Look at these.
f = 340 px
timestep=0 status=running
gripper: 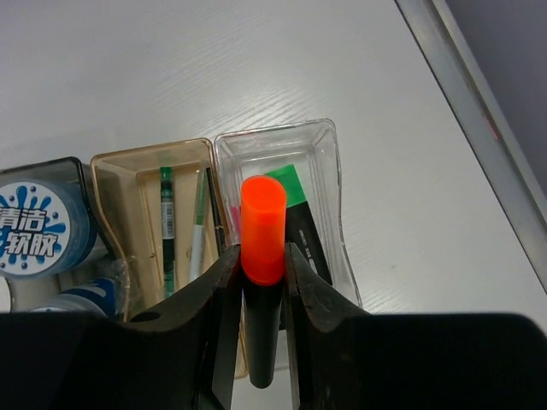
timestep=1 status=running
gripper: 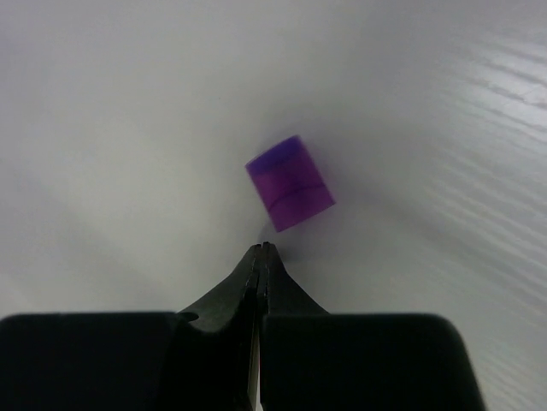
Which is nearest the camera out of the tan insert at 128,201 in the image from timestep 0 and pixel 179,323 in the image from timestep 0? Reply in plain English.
Pixel 179,323 in the image from timestep 0 is nearer the lens.
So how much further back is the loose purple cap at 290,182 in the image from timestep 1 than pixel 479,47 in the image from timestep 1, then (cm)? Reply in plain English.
It's 2.8 cm deeper.
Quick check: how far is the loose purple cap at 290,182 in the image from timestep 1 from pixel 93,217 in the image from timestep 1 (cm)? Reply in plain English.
Around 11.9 cm.
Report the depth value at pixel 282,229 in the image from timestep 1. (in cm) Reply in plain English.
It's roughly 14.1 cm from the lens.
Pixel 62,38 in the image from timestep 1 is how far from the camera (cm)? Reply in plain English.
Depth: 17.0 cm.
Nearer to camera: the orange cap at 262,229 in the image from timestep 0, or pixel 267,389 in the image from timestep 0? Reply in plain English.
The closer one is the orange cap at 262,229 in the image from timestep 0.
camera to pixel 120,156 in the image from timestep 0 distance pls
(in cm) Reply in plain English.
Estimated at 22.1 cm.
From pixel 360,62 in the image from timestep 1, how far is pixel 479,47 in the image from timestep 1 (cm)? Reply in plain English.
Close to 3.8 cm.
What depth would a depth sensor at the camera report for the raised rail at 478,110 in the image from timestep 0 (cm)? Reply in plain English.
Roughly 30.5 cm from the viewpoint.
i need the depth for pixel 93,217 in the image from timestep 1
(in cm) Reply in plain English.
18.6 cm from the camera.
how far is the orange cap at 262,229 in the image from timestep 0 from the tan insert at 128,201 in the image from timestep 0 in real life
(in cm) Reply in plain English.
~19.1 cm
